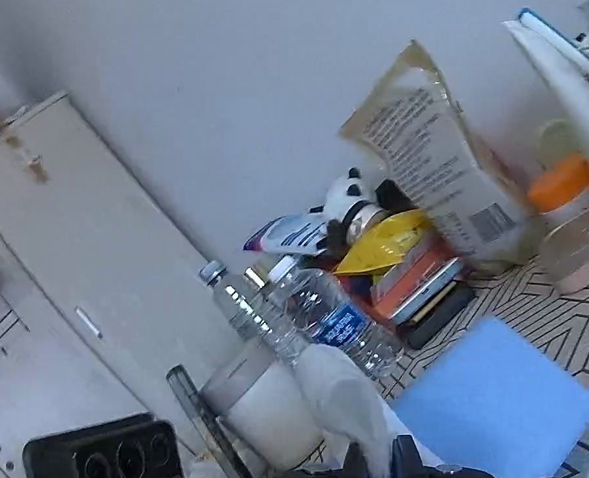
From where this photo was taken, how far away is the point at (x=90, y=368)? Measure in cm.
103.4 centimeters

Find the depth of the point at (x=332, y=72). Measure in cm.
64.4 centimeters

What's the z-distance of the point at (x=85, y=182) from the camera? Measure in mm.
1192 millimeters

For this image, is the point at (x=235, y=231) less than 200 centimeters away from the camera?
yes

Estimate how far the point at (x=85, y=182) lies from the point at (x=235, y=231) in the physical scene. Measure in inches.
17.9 inches

